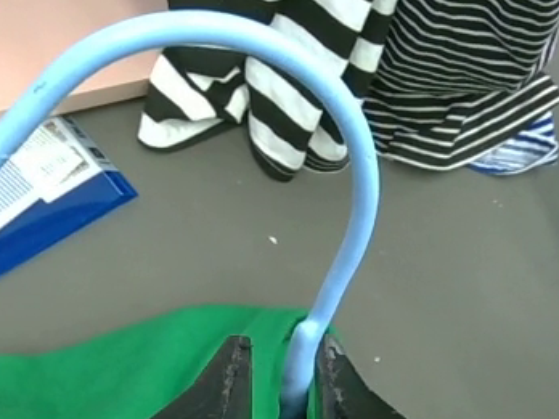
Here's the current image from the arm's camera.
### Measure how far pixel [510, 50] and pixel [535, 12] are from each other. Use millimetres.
Best guess: 41 millimetres.

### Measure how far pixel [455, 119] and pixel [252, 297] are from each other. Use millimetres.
Best guess: 195 millimetres.

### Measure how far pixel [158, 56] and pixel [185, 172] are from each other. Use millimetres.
Best guess: 83 millimetres.

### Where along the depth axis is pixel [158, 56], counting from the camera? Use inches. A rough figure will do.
Close to 18 inches.

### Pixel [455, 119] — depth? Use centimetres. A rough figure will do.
Estimated at 46 centimetres.

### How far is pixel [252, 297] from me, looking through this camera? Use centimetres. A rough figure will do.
The depth is 41 centimetres.

